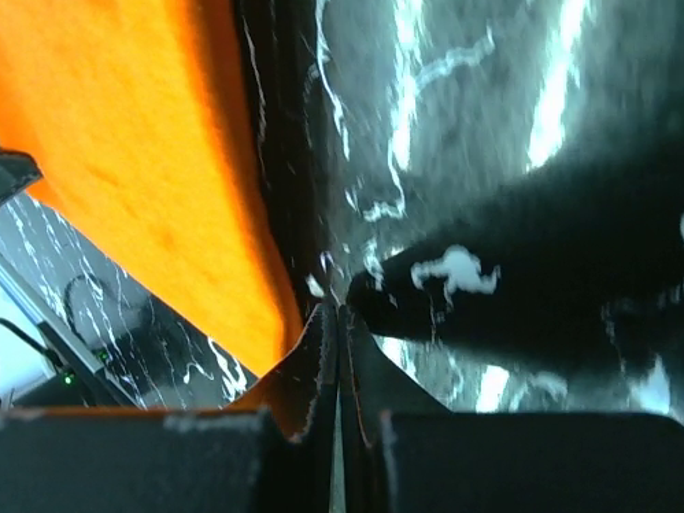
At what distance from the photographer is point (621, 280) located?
8.9 centimetres

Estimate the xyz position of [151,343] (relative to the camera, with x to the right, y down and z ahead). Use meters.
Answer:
(-0.114, 0.052, 0.320)

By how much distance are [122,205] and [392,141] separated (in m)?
0.130

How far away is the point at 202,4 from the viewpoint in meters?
0.113

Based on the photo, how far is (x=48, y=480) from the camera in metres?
0.032

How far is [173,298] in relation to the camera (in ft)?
0.695

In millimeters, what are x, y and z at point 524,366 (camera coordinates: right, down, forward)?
(39, 23, 114)

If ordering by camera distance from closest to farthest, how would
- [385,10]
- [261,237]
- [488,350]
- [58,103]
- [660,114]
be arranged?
[660,114]
[385,10]
[488,350]
[261,237]
[58,103]

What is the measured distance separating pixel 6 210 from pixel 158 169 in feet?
1.202

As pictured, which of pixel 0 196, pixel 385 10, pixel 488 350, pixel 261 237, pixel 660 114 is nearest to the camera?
pixel 660 114

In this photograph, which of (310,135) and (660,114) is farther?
(310,135)

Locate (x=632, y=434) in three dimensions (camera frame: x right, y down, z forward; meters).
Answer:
(0.018, 0.011, 0.034)

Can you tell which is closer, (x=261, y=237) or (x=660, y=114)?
(x=660, y=114)

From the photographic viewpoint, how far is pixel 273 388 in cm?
8.8

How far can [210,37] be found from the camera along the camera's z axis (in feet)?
0.385

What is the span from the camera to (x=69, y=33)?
0.524ft

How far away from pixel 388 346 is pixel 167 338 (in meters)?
0.181

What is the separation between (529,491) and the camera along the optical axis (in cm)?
3.1

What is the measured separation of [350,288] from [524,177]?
6.5cm

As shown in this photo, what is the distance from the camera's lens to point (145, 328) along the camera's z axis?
1.021 feet

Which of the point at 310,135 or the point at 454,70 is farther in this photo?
the point at 310,135

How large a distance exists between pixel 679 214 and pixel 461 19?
4.5 centimetres
